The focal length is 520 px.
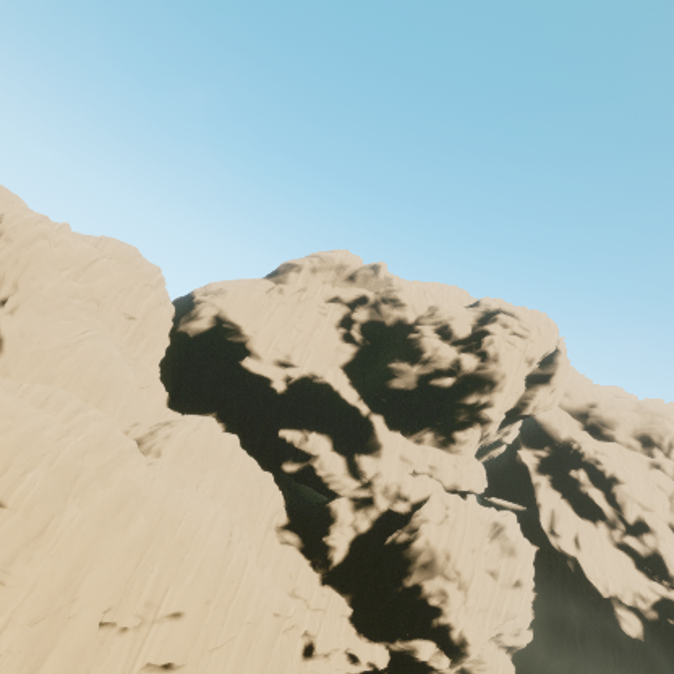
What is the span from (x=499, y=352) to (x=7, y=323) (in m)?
41.8

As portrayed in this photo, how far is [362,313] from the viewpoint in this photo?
59.7 meters

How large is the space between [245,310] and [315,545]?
2510cm

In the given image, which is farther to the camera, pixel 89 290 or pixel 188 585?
pixel 89 290

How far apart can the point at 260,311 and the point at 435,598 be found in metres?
32.3

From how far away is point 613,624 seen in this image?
49021mm

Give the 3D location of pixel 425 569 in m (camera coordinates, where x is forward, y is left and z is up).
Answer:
(42.82, -7.28, -19.62)

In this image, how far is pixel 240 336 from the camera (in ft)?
174

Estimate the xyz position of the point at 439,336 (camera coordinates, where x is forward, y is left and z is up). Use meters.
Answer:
(53.72, -10.12, -0.18)

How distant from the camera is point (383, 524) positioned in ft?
145

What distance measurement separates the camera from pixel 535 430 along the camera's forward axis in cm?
7240

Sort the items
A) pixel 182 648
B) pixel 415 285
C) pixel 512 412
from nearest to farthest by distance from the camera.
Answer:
pixel 182 648 → pixel 512 412 → pixel 415 285

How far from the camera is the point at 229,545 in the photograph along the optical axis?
98.0 ft

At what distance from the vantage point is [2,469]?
68.7 feet

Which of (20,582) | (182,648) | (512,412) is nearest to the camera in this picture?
(20,582)

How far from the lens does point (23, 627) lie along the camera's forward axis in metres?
17.8

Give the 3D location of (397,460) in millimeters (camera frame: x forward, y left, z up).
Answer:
(47417, -5404, -11527)

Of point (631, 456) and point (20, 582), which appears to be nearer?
point (20, 582)

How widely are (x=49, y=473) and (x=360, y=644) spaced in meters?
31.3

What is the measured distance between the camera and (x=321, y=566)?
41.9 meters

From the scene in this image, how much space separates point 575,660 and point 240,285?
5127 centimetres

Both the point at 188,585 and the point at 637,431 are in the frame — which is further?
the point at 637,431

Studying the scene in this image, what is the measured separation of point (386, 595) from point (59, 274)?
37.9m
